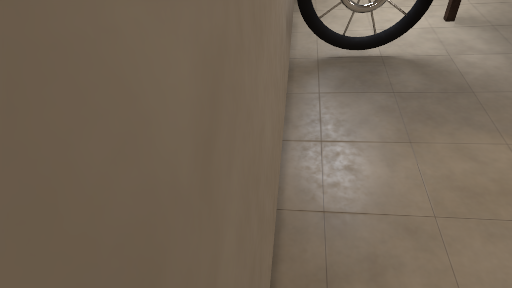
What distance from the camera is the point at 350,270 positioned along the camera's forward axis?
1263mm

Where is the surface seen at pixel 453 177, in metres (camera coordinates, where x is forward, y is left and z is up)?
(1.548, -0.962, -0.163)

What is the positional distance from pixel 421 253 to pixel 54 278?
1.421m

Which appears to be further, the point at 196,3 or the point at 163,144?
the point at 196,3

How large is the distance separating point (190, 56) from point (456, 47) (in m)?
2.719

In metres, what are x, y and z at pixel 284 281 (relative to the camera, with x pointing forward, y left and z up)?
(1.254, -0.112, -0.543)

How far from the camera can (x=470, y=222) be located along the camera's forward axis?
1368 mm

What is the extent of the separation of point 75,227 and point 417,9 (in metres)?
2.515

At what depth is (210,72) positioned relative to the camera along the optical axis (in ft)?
1.325

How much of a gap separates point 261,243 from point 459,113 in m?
1.581

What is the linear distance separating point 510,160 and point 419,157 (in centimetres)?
42.7

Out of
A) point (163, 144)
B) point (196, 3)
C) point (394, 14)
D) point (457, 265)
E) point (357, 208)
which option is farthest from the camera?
point (394, 14)

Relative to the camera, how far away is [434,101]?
6.507 feet

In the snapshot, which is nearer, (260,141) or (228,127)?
(228,127)

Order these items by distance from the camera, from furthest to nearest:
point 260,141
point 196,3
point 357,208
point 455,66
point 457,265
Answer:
point 455,66 > point 357,208 > point 457,265 > point 260,141 > point 196,3

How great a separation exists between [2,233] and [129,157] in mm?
97

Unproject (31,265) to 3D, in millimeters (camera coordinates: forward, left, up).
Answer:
(140, 99, -54)

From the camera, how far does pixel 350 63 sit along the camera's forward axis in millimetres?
2398

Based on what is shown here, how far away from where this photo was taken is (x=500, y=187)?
1483 mm

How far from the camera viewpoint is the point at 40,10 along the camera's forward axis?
0.469 ft

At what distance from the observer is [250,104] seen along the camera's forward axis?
71.3cm

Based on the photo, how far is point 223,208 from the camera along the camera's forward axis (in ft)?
1.586

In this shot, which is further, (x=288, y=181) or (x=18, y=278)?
(x=288, y=181)
